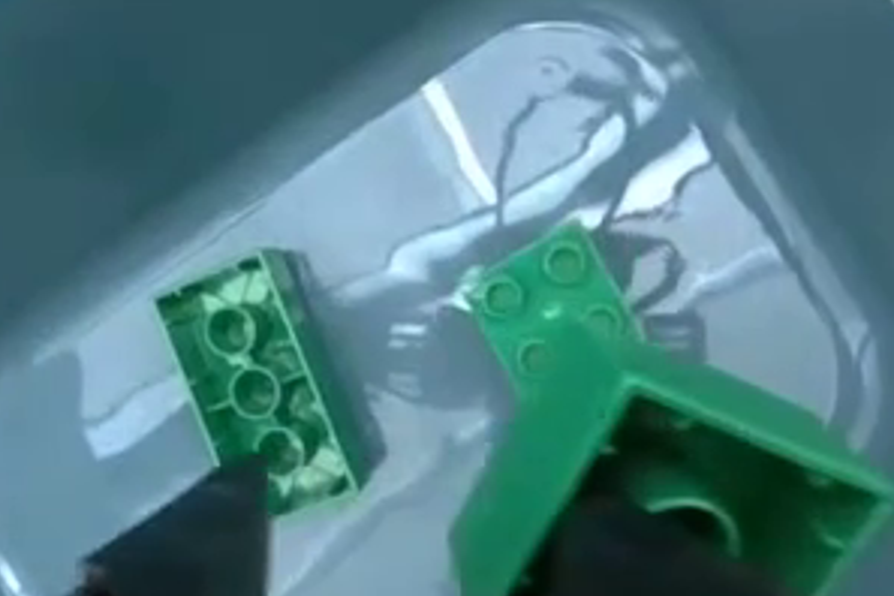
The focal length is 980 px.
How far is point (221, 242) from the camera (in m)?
0.26
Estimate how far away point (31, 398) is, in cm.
27.6
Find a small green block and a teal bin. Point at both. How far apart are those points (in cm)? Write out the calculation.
Small green block: pixel (546, 290), depth ≈ 23.0 cm
Teal bin: pixel (425, 22), depth ≈ 23.5 cm
Difference across the image ≈ 7.1 cm
Depth difference = 23.5 − 23.0 = 0.5 cm
Total distance = √(difference across the image² + depth difference²) = √(7.1² + 0.5²) = 7.1 cm
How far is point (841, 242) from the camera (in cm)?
22.3
